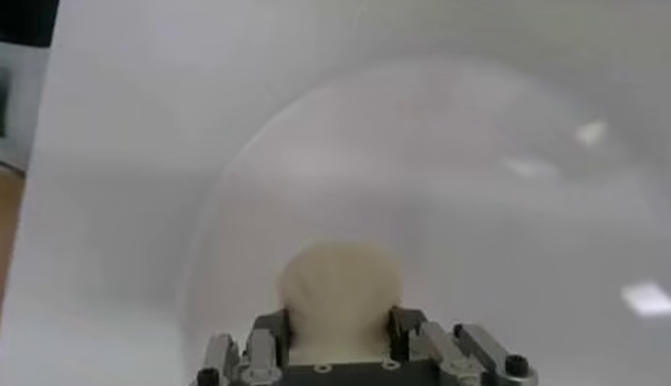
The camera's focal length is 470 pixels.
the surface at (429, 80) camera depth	13 inches
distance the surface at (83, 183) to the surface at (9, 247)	33 inches
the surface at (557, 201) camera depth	13 inches
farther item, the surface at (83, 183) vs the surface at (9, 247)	The surface at (9, 247)
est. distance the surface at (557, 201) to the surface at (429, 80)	5 inches
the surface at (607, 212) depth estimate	13 inches
